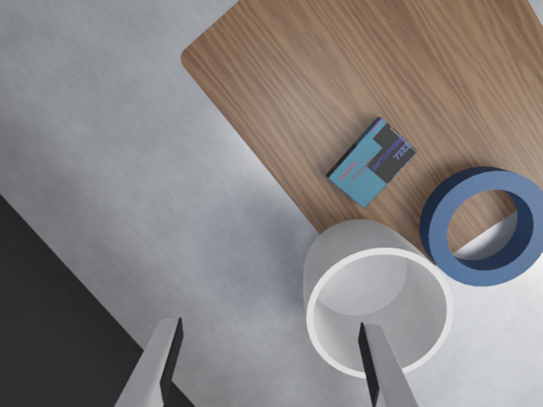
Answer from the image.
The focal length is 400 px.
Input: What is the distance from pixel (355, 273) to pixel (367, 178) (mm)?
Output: 96
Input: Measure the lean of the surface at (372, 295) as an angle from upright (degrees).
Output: 90
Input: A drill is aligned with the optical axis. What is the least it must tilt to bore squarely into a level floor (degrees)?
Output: 15
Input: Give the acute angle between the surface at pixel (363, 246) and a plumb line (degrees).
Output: 0
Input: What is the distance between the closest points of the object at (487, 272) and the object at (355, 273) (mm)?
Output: 12
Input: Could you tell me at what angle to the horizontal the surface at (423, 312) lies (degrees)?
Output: 88
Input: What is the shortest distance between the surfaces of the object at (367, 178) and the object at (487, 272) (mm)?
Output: 41
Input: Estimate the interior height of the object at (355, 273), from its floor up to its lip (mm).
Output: 81
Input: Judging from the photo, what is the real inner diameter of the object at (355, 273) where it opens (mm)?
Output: 102
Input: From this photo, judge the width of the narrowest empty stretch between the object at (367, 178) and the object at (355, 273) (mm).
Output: 12
